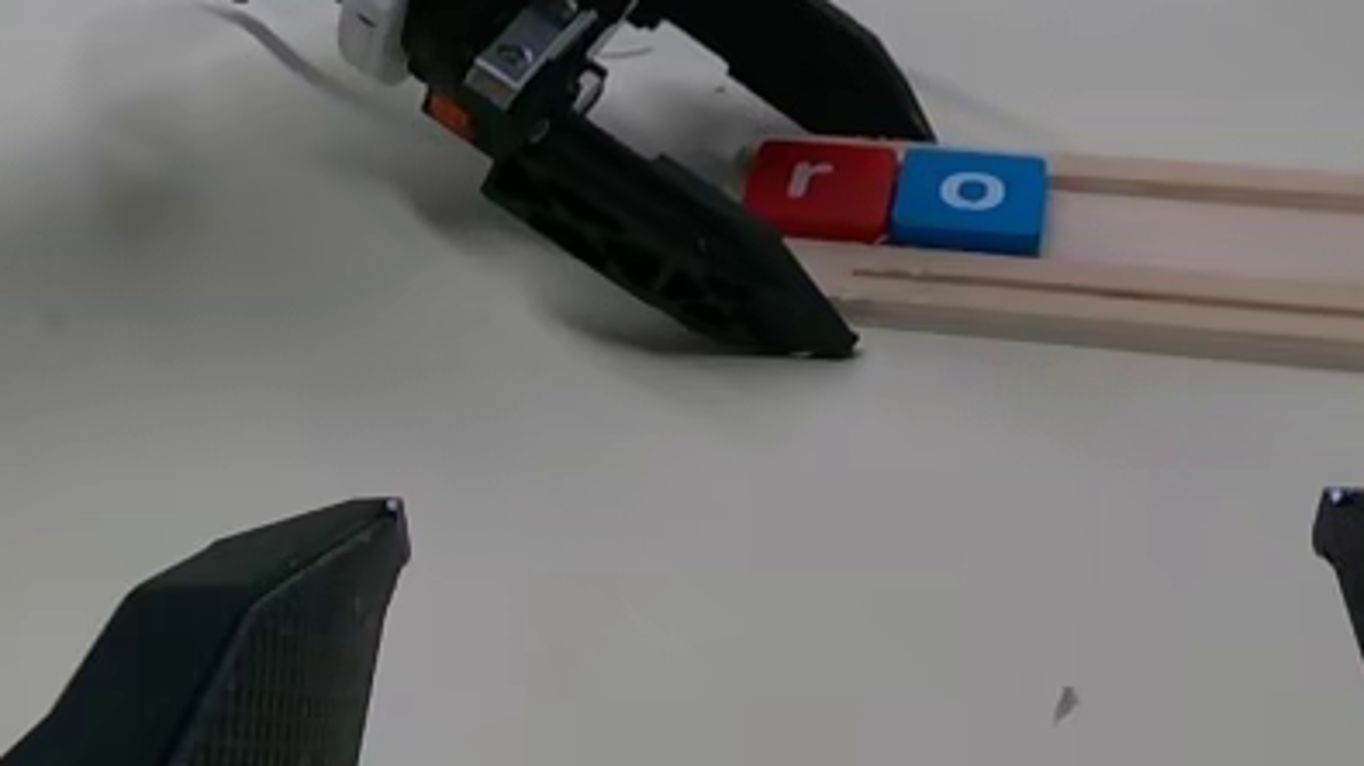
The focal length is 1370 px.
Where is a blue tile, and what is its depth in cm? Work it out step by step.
Position in the image: (965, 198)
Edges: (899, 193), (1047, 208)
Apparent size = sqrt((1047 - 899)^2 + (208 - 193)^2) = 149 px
Real size ≈ 3.0 cm
Distance from the camera = focal length * real size / apparent size = 1370 * 3.0 / 149 = 27.6 cm
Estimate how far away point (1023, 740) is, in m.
0.189
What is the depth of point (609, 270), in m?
0.257
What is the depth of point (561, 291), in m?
0.275
